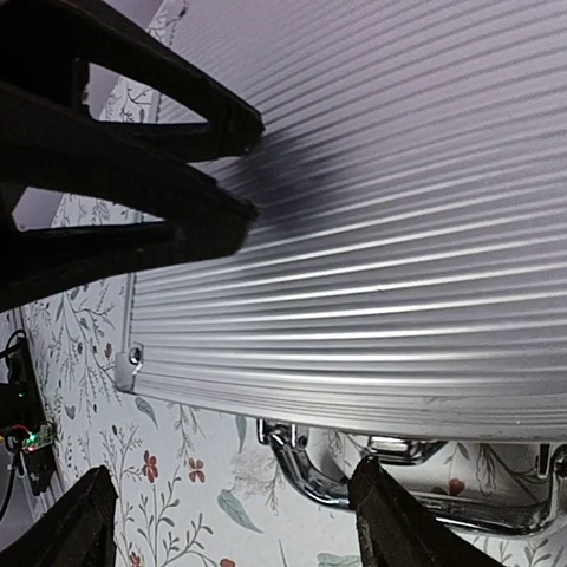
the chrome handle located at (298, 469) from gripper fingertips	5.1 cm
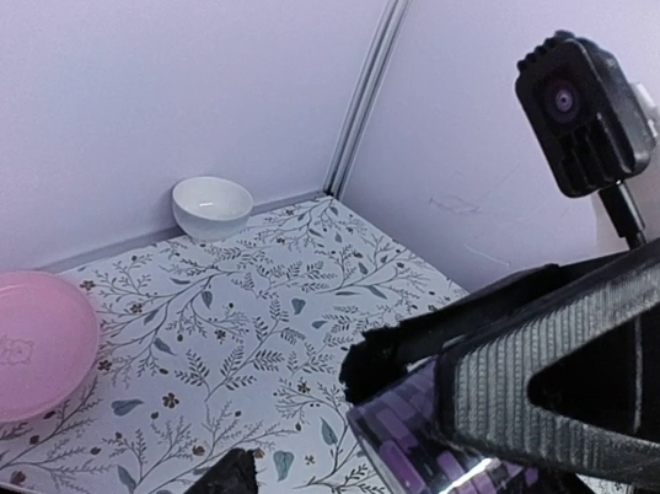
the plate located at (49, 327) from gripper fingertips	43.8 cm
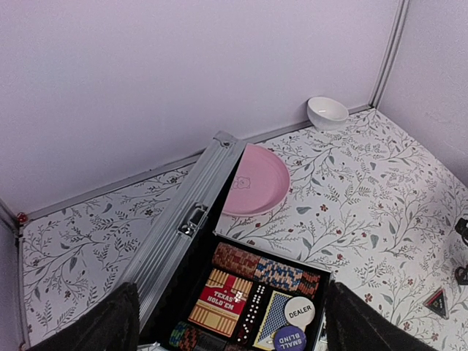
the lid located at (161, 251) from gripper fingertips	8.0 cm
